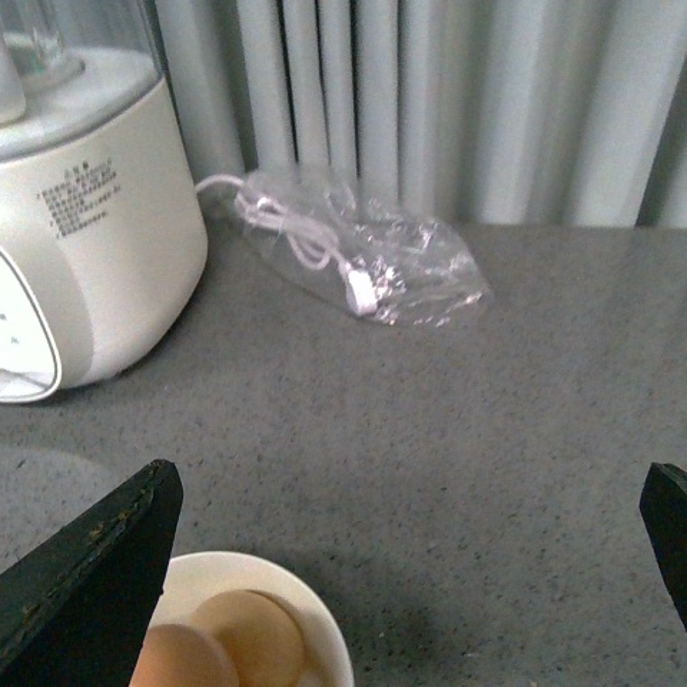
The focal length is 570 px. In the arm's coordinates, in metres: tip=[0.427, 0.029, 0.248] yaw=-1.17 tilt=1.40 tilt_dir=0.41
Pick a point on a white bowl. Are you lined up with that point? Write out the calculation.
White bowl: at (196, 576)
Where the gripper would land if it went straight down: below the picture
Offset right in the picture ≈ -0.084 m
Offset up in the picture ≈ 0.060 m
Picture right, in the arm's axes = (cos(yaw), sin(yaw)) = (cos(-1.17), sin(-1.17)) = (0.390, -0.921)
Picture up, in the arm's axes = (-sin(yaw), cos(yaw)) = (0.921, 0.390)
Move = offset right × picture right + offset up × picture up = -0.084 × (0.390, -0.921) + 0.060 × (0.921, 0.390) = (0.022, 0.101) m
New position = tip + move = (0.427, 0.029) + (0.022, 0.101) = (0.449, 0.130) m
Distance to move = √(0.022² + 0.101²) = 0.103 m
Lined up (within 0.02 m)? 0.103 ≥ 0.02, so no
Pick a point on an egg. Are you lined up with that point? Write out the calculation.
Egg: at (179, 657)
Where the gripper would land if it went straight down: below the picture
Offset right in the picture ≈ -0.071 m
Offset up in the picture ≈ 0.013 m
Picture right, in the arm's axes = (cos(yaw), sin(yaw)) = (cos(-1.17), sin(-1.17)) = (0.390, -0.921)
Picture up, in the arm's axes = (-sin(yaw), cos(yaw)) = (0.921, 0.390)
Move = offset right × picture right + offset up × picture up = -0.071 × (0.390, -0.921) + 0.013 × (0.921, 0.390) = (-0.016, 0.070) m
New position = tip + move = (0.427, 0.029) + (-0.016, 0.070) = (0.411, 0.099) m
Distance to move = √((-0.016)² + 0.070²) = 0.072 m
Lined up (within 0.02 m)? 0.072 ≥ 0.02, so no
